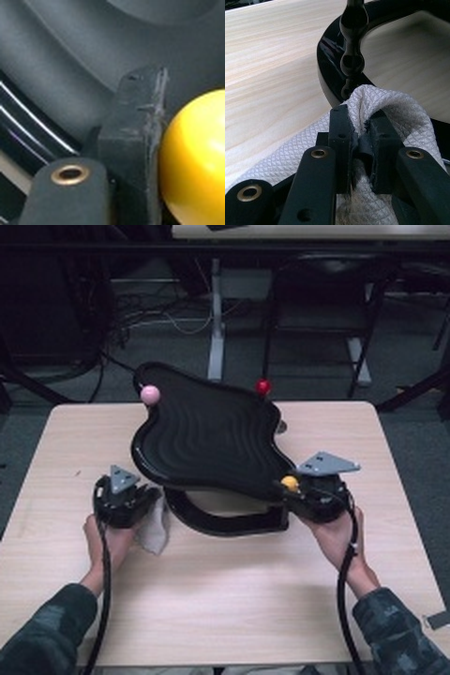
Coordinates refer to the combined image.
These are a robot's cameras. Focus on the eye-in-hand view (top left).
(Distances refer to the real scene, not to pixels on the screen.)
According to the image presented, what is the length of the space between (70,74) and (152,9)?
44 mm

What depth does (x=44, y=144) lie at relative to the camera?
93 millimetres

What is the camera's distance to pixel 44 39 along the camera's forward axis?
10.5 cm

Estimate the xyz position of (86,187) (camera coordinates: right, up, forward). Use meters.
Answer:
(-0.003, -0.011, 0.068)

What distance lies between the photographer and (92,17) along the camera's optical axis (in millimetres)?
121

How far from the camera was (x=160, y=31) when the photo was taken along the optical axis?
0.437ft

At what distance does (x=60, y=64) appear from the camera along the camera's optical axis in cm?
10.5

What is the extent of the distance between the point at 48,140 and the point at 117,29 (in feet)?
0.146

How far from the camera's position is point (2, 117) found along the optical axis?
9.3 centimetres

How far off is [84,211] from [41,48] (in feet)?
0.166

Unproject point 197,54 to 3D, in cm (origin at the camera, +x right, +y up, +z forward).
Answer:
(2.7, 1.8, 13.6)

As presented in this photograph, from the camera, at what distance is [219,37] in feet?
0.472

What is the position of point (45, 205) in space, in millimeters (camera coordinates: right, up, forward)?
(-9, -13, 65)

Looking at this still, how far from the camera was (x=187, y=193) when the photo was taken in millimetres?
82

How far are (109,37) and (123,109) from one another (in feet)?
0.141

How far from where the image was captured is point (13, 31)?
0.334ft
